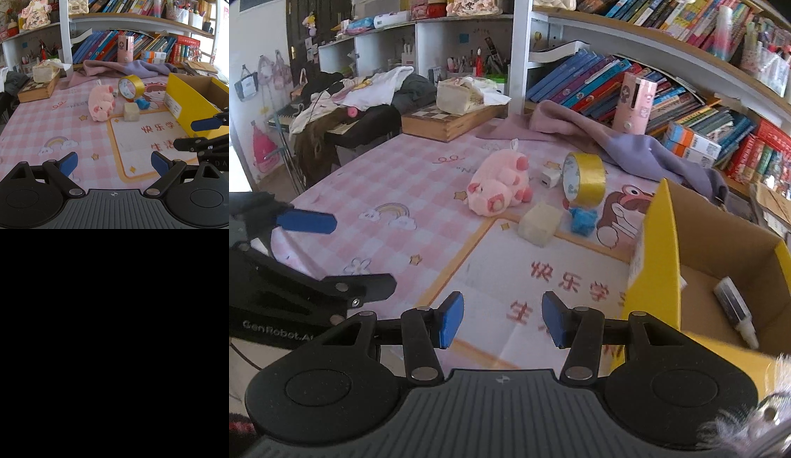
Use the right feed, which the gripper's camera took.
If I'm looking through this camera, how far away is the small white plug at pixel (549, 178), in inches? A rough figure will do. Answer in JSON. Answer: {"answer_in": 17}
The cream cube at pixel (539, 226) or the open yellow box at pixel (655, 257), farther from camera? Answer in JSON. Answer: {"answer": "cream cube"}
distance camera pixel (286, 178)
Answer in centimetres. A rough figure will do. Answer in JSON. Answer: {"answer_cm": 170}
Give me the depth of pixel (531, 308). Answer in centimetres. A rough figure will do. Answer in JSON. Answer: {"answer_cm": 28}
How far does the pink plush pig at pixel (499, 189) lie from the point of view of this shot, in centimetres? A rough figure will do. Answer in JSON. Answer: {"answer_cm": 35}
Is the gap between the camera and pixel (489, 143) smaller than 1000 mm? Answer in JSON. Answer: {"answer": true}
